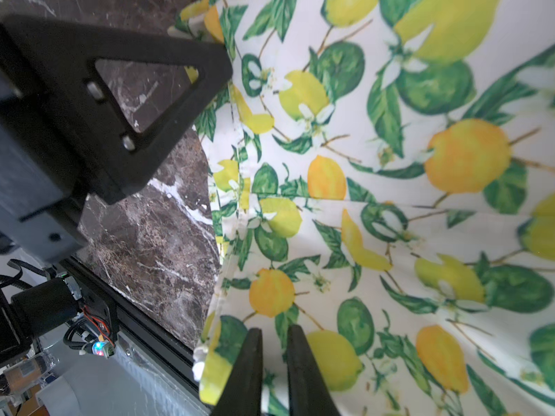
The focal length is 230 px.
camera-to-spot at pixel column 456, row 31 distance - 3.0 inches
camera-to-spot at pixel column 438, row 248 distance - 3.8 inches
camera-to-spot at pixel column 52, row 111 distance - 3.3 inches
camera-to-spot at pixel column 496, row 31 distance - 2.8 inches
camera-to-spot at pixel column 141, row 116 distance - 7.7 inches
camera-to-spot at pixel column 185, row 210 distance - 7.8 inches
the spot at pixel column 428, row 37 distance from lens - 3.1 inches
